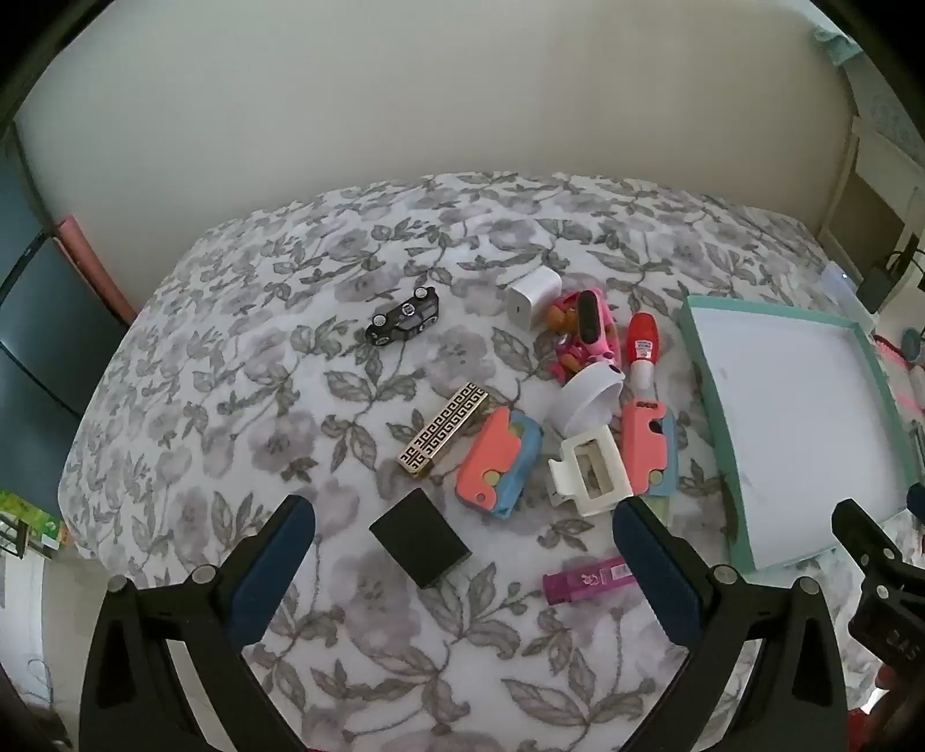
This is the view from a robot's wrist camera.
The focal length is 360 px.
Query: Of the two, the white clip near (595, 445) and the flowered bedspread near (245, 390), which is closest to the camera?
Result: the white clip
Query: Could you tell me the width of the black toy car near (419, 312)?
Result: 3.1cm
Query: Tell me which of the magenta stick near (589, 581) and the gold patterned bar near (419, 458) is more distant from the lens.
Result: the gold patterned bar
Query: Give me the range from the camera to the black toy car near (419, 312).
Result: 29.8cm
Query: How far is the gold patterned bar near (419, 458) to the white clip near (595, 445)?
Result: 11.7cm
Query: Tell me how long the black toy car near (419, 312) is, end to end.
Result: 7.1cm
